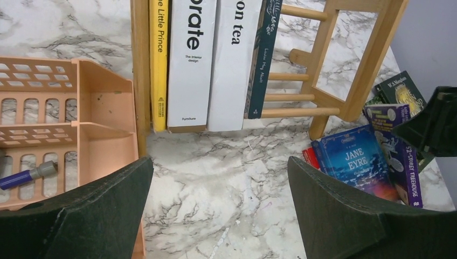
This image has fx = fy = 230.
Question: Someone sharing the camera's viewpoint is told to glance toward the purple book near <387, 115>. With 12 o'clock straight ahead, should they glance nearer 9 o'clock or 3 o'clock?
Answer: 3 o'clock

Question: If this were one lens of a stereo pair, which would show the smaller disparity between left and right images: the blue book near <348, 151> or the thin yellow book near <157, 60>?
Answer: the blue book

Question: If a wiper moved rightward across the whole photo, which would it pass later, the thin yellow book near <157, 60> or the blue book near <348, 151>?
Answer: the blue book

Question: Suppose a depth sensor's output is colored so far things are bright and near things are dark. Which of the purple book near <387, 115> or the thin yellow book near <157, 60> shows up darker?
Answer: the thin yellow book

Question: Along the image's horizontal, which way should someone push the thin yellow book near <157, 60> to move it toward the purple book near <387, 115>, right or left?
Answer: right

